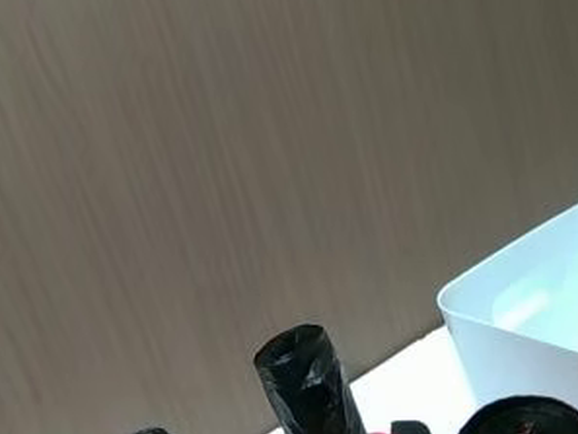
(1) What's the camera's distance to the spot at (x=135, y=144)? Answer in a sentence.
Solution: From where the picture was taken, the spot at (x=135, y=144) is about 54.7 cm away.
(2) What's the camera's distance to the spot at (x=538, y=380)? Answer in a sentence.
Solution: From where the picture was taken, the spot at (x=538, y=380) is about 46.8 cm away.
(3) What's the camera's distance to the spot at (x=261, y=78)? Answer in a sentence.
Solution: From where the picture was taken, the spot at (x=261, y=78) is about 59.4 cm away.
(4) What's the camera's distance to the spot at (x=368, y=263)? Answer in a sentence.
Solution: From where the picture was taken, the spot at (x=368, y=263) is about 67.3 cm away.
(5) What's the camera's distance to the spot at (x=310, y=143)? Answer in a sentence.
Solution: From where the picture was taken, the spot at (x=310, y=143) is about 62.5 cm away.
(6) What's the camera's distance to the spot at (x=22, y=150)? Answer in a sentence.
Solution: From where the picture was taken, the spot at (x=22, y=150) is about 50.4 cm away.
